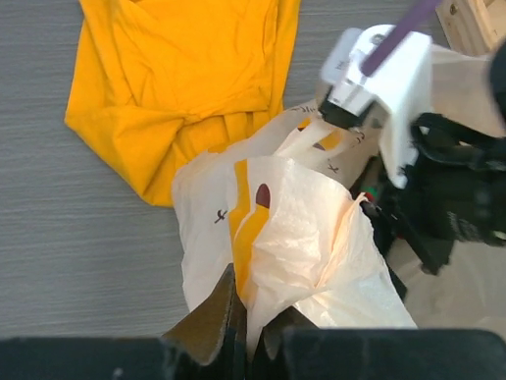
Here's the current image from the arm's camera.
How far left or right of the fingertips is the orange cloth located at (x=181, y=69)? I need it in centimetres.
Estimate: 7.5 centimetres left.
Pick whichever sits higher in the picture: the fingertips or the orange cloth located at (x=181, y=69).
In the picture, the orange cloth located at (x=181, y=69) appears higher than the fingertips.
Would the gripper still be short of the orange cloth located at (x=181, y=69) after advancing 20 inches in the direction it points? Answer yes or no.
No
